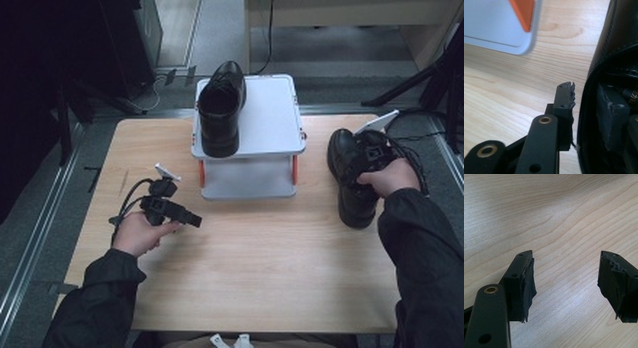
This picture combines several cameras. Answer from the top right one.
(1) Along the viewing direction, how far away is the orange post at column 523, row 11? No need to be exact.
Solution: 17 cm
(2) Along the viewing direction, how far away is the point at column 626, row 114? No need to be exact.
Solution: 7 cm
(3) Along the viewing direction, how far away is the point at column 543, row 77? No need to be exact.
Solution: 21 cm
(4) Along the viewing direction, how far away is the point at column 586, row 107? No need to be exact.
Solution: 9 cm
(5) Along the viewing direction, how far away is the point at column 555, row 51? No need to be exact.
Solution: 20 cm
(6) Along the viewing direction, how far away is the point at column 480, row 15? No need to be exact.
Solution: 24 cm
